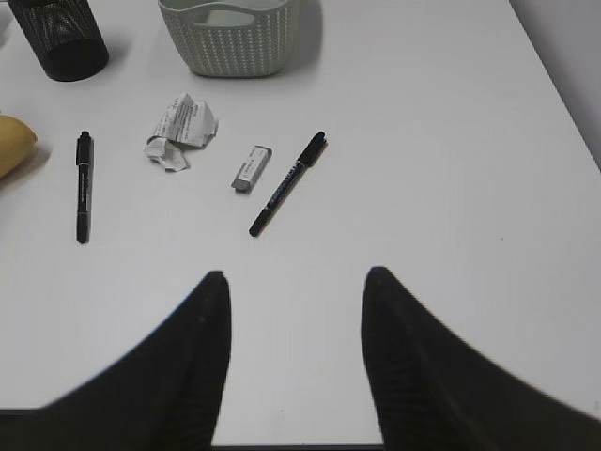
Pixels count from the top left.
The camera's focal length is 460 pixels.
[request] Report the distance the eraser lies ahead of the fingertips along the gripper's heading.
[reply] 33.1 cm.
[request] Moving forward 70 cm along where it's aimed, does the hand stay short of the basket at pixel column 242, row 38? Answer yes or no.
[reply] No.
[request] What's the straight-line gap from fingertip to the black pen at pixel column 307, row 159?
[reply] 33.3 cm.
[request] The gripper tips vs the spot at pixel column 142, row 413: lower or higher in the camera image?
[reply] Higher.
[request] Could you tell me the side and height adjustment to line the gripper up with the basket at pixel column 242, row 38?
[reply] Left by 4.9 cm / up by 3.6 cm.
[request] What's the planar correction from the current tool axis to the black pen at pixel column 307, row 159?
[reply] Right by 1.5 cm / down by 6.8 cm.
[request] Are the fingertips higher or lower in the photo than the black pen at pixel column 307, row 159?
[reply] Lower.
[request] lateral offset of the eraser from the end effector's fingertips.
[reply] Left by 3.1 cm.
